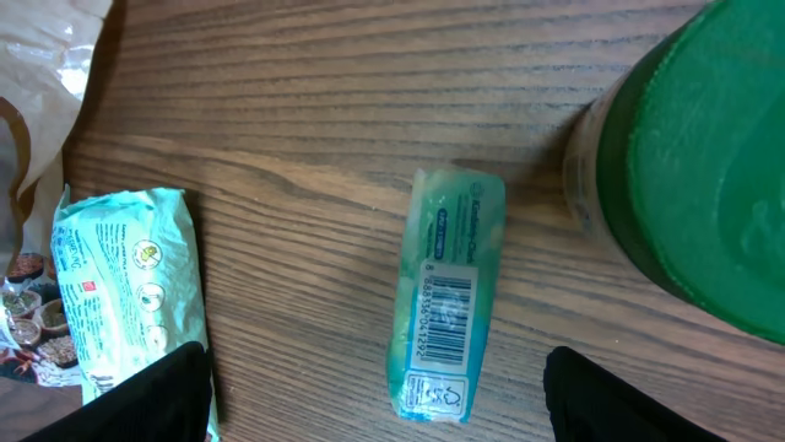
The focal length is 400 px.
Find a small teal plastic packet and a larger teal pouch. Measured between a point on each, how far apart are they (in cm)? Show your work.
Small teal plastic packet: at (448, 296), depth ≈ 11.3 cm
Larger teal pouch: at (123, 296), depth ≈ 18.0 cm
Gap across the image ≈ 13.9 cm
Depth gap = 18.0 - 11.3 = 6.7 cm
Total distance = sqrt(gap across the image^2 + depth gap^2) = sqrt(13.9^2 + 6.7^2) = 15.4 cm
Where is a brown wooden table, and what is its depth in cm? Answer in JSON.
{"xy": [368, 75], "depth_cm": 16.7}
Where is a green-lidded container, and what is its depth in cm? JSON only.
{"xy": [712, 160], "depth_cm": 6.6}
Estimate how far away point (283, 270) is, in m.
0.186
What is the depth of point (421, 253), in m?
0.114
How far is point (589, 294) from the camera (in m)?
0.149
